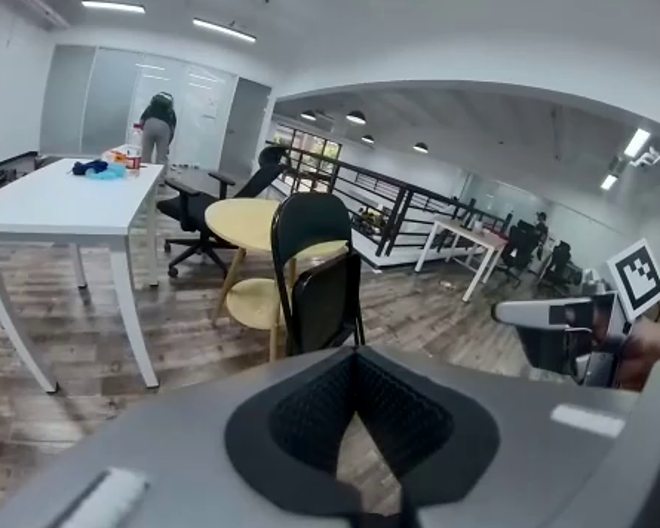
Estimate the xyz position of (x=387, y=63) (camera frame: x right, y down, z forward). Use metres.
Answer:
(0.682, -2.520, 2.095)

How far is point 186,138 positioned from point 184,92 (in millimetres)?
1005

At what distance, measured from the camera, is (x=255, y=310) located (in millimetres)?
1045

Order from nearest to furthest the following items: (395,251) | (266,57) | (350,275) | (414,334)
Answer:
(350,275) → (414,334) → (395,251) → (266,57)

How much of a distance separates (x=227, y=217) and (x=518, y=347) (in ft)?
8.416

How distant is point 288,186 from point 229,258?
10.095 feet

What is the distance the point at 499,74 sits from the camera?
117.9 cm

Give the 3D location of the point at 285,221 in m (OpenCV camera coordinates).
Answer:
(-0.128, -0.119, 0.626)

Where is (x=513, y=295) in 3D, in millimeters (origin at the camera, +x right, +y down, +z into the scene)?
(2890, 580, 2883)

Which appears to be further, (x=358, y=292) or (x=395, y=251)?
(x=395, y=251)

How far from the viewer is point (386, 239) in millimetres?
2467

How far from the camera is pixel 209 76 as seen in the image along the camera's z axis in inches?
140.64

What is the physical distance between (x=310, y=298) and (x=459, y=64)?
2.490 metres

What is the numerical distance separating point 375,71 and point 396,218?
6.593ft

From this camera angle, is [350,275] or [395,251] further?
[395,251]

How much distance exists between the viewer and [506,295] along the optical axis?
110.18 inches

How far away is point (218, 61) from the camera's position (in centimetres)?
342.5

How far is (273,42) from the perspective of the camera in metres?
3.558

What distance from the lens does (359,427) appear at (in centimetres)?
92.0

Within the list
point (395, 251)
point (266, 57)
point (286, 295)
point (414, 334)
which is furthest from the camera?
point (266, 57)

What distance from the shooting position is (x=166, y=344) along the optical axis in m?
1.002

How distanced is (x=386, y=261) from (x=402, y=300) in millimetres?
645
